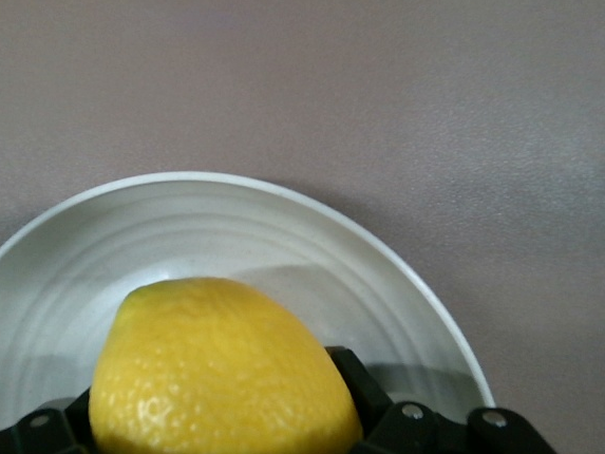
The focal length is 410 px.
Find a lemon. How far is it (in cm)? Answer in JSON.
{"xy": [227, 371], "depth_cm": 10.1}
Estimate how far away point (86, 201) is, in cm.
13.6
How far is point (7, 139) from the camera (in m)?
0.17
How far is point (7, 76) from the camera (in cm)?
17.4
